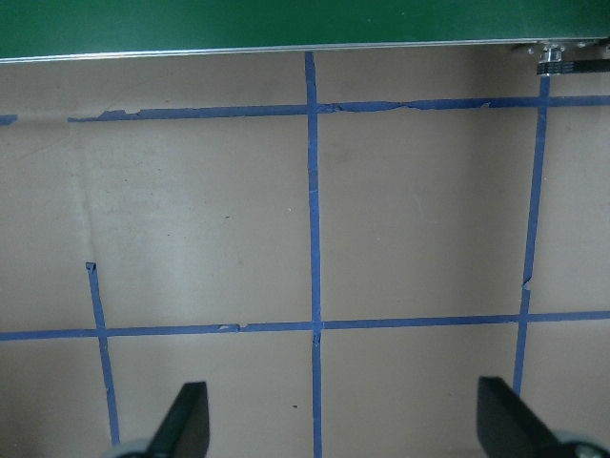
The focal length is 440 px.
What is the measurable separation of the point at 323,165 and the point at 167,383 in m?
0.31

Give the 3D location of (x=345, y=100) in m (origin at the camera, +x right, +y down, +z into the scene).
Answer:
(0.037, -0.130, 0.449)

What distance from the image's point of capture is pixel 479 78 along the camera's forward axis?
44.7 cm

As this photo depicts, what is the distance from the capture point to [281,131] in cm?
45.5

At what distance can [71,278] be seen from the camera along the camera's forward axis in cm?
48.7

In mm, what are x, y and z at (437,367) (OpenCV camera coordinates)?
(152, 164, 520)

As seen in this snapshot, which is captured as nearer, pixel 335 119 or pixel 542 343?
pixel 335 119

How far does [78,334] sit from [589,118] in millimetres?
605

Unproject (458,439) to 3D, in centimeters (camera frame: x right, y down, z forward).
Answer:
(18.5, 26.0, 54.2)

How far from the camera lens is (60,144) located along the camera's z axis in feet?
1.49

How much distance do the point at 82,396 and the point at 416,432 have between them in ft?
1.32

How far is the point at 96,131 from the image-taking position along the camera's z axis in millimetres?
452

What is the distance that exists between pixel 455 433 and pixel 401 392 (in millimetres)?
90

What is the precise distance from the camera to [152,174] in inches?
18.21

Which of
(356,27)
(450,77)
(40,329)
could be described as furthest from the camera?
(40,329)

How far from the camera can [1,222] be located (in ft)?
1.55

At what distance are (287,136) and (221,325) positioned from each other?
0.737ft

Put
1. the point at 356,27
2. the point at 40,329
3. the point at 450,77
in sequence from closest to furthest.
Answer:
1. the point at 356,27
2. the point at 450,77
3. the point at 40,329

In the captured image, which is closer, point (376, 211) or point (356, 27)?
point (356, 27)

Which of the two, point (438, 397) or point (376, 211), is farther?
point (438, 397)

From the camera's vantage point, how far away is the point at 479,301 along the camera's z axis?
19.75 inches

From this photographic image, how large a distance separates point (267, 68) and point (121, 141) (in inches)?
6.61

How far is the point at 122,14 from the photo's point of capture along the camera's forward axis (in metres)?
0.36
